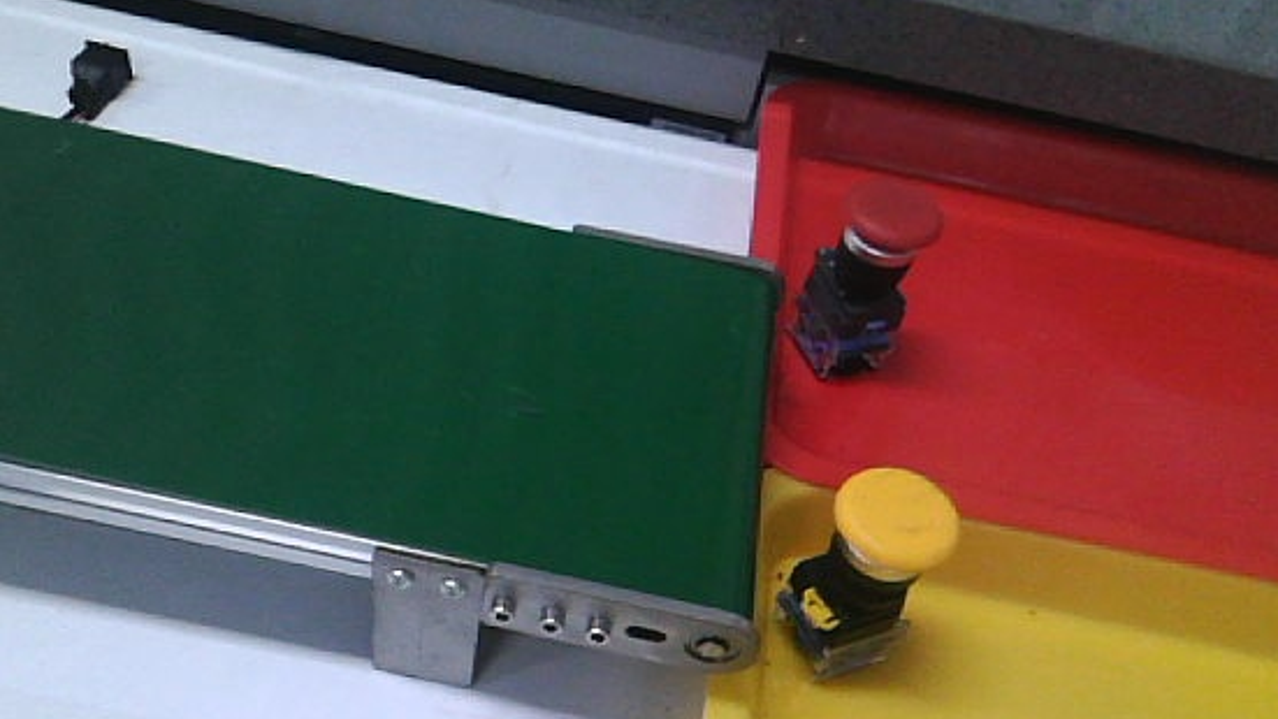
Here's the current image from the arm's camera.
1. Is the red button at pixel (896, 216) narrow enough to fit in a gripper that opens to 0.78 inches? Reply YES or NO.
NO.
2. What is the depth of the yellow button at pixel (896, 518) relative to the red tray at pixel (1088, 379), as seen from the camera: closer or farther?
closer
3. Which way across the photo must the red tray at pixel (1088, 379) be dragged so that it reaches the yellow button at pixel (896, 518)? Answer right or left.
left
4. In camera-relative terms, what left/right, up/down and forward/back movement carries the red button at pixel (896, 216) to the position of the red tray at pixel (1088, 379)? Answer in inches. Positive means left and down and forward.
-4.1, 2.1, 2.7
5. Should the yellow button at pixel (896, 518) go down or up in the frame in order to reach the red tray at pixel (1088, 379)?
up
